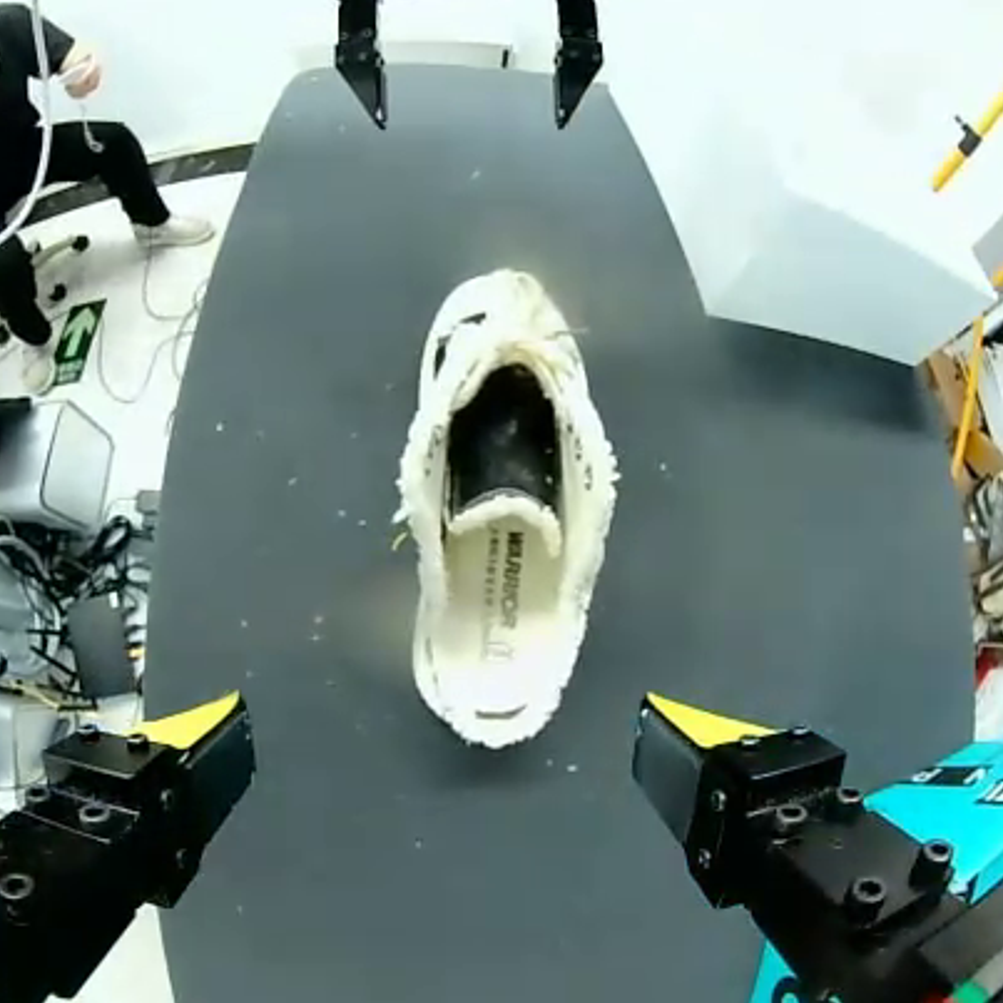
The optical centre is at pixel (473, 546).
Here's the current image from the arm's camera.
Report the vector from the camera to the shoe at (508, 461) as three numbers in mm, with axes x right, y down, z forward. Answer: 26, -28, 233
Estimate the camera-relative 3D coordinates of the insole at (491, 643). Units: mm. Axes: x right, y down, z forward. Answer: 21, 59, 255
